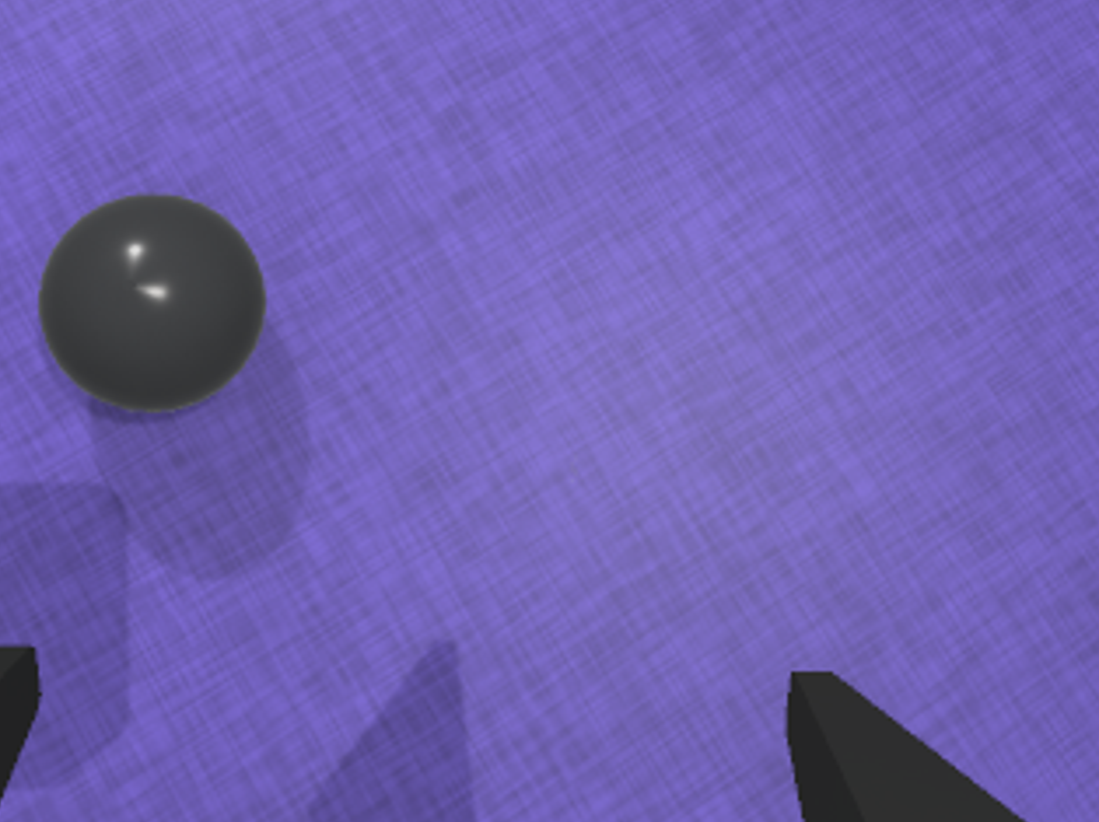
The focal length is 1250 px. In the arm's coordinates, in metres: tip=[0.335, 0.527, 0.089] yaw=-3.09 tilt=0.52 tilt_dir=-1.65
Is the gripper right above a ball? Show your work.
Ball: pixel (152, 302)
Spot straight below the gripper: (417, 580)
Error right in the picture ≈ -0.049 m
Error up in the picture ≈ 0.051 m
Picture right, in the arm's axes = (cos(yaw), sin(yaw)) = (cos(-3.09), sin(-3.09)) = (-0.999, -0.052)
Picture up, in the arm's axes = (-sin(yaw), cos(yaw)) = (0.052, -0.999)
Move = error right × picture right + error up × picture up = -0.049 × (-0.999, -0.052) + 0.051 × (0.052, -0.999) = (0.052, -0.048) m
New position = tip + move = (0.335, 0.527) + (0.052, -0.048) = (0.387, 0.479) m
Length of the move = √(0.052² + (-0.048)²) = 0.071 m
Lined up (within 0.02 m)? 0.071 ≥ 0.02, so no
